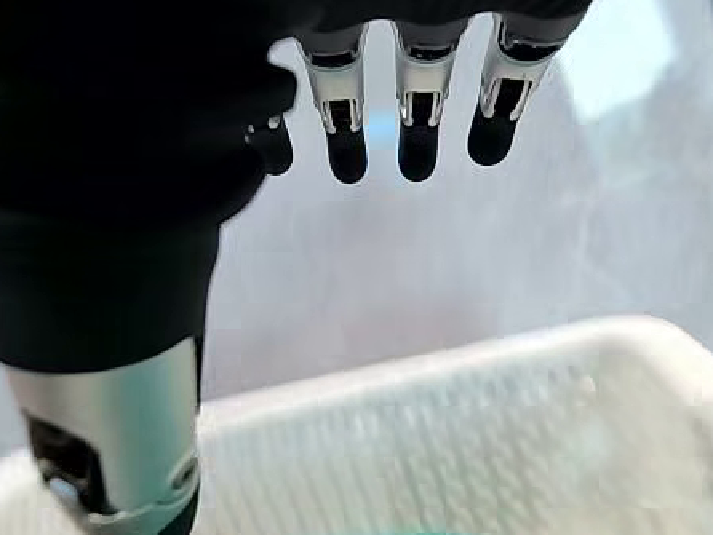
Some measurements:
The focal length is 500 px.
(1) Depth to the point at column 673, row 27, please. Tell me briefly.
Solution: The distance between the lens and the point at column 673, row 27 is 18 inches.
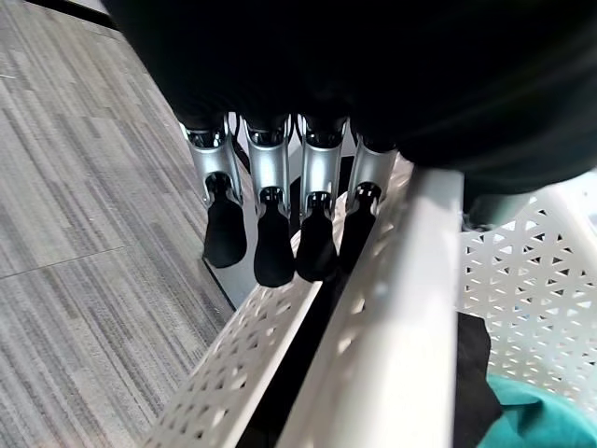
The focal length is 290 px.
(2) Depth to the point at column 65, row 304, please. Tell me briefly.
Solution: The distance between the lens and the point at column 65, row 304 is 24 inches.
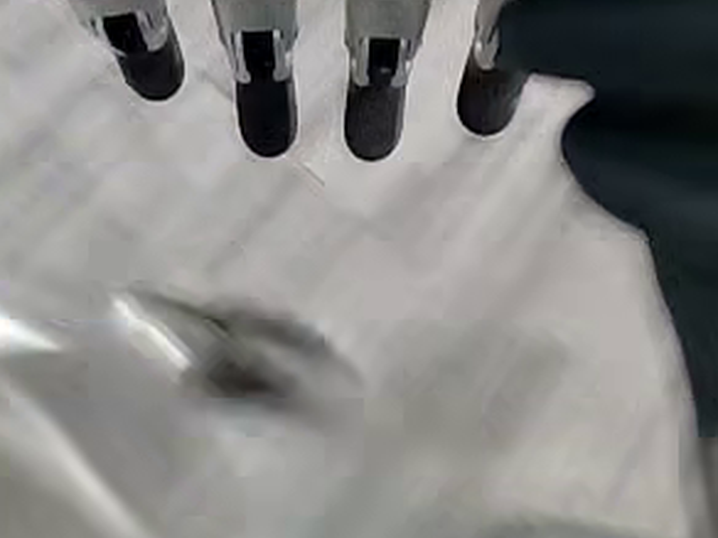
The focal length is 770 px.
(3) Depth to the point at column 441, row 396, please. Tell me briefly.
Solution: The distance between the lens and the point at column 441, row 396 is 25 inches.
